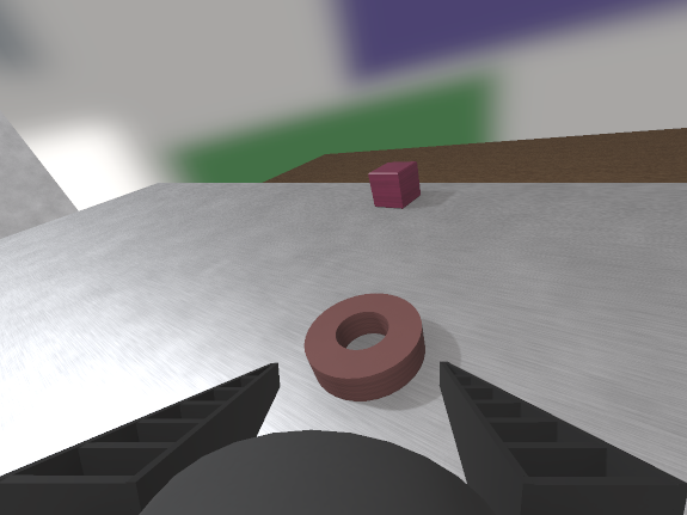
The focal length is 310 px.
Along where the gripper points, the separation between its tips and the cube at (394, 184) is 0.257 metres.
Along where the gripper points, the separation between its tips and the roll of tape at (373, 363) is 0.030 metres.
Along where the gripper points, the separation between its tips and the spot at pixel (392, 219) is 0.245 metres.
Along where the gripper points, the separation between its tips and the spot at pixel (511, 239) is 0.154 metres.
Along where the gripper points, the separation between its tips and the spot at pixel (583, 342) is 0.043 metres.
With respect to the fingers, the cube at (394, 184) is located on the right.
